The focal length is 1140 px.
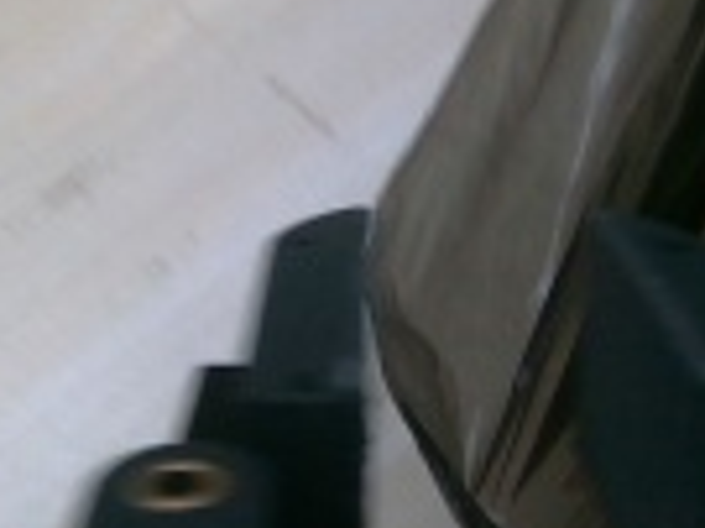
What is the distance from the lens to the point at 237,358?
0.200m

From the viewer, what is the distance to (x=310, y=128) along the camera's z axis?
0.222 metres

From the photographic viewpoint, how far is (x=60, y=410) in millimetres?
197

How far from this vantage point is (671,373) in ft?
0.270

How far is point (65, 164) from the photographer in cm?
22.1

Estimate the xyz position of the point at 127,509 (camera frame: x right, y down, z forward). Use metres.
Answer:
(-0.014, 0.015, 0.069)

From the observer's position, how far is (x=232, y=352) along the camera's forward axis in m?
0.200

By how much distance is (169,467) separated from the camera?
0.074 meters

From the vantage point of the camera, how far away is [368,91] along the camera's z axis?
22.5 cm

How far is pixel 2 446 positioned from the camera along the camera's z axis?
0.638 feet

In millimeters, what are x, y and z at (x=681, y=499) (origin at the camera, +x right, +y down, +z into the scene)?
(23, 16, 79)
